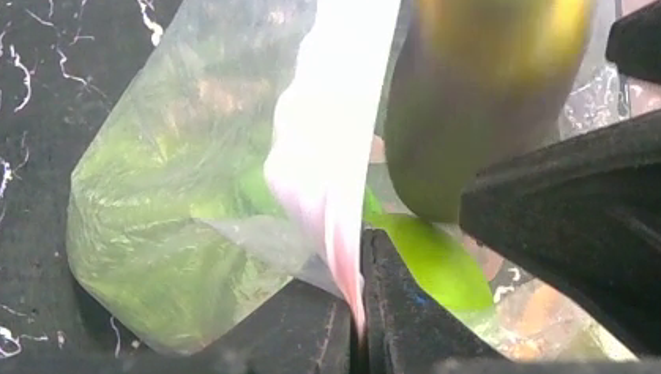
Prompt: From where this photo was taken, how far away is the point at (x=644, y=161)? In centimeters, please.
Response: Looks like 9.6 cm.

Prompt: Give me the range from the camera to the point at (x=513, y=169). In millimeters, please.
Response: Around 119 mm.

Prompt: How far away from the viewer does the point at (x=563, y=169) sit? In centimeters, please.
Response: Roughly 10.8 cm from the viewpoint.

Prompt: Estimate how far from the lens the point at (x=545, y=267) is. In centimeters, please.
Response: Looks like 12.5 cm.

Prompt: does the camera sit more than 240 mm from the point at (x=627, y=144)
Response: Nope

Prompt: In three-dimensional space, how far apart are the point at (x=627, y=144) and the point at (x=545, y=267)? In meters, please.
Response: Roughly 0.034 m in a straight line.

